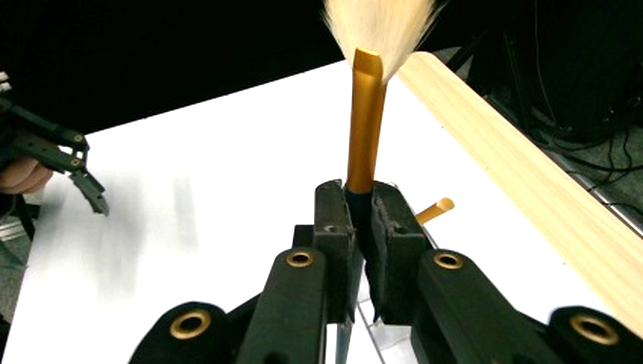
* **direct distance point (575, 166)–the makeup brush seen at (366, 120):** 1.460 meters
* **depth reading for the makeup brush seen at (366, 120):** 0.082 meters
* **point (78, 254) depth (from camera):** 0.353 meters
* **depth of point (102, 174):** 0.423 meters
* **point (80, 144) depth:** 0.285 meters
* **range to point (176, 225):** 0.365 meters
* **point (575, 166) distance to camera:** 1.208 meters
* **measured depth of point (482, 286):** 0.061 meters
